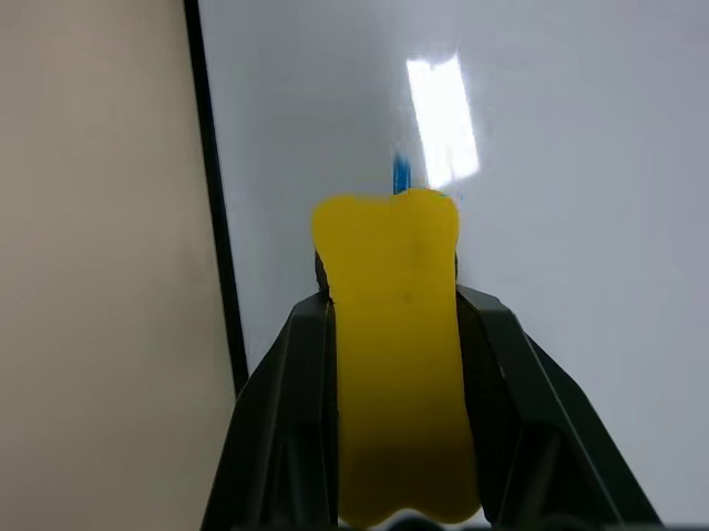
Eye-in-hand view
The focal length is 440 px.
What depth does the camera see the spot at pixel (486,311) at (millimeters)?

76 mm

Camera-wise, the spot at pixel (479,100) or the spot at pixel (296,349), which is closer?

the spot at pixel (296,349)

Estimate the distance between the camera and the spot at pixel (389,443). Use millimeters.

72 mm

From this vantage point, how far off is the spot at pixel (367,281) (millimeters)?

81 mm

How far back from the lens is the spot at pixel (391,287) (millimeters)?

80 mm

